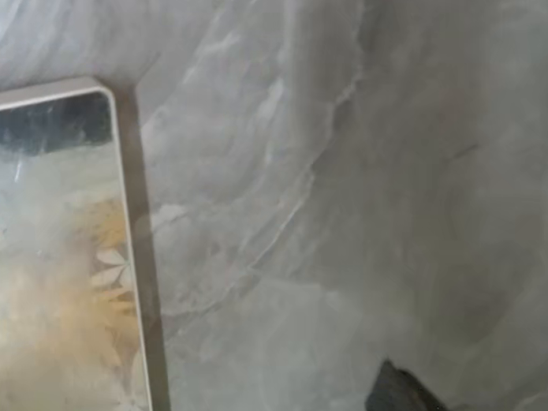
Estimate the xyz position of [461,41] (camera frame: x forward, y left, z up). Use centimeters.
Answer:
(19.0, -5.9, 5.2)

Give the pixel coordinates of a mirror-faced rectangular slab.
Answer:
(35,290)

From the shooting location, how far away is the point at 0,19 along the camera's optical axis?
140 mm

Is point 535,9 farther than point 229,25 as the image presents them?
Yes

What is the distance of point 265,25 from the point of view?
0.167m

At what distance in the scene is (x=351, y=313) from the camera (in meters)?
0.231

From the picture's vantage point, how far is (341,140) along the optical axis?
0.638 feet

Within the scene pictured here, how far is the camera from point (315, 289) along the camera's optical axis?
22.2 centimetres

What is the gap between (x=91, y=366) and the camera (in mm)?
185

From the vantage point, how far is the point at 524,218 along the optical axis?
232mm

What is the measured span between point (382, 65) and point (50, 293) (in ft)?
0.422

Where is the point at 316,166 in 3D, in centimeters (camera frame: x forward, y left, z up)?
(19.7, -1.3, 1.4)

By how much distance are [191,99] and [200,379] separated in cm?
11.1

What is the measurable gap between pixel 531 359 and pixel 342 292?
0.301 ft

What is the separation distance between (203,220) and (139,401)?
0.067 metres

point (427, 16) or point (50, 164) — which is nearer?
point (50, 164)

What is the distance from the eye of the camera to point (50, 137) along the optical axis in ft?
0.468

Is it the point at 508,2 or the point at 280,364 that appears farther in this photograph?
the point at 280,364
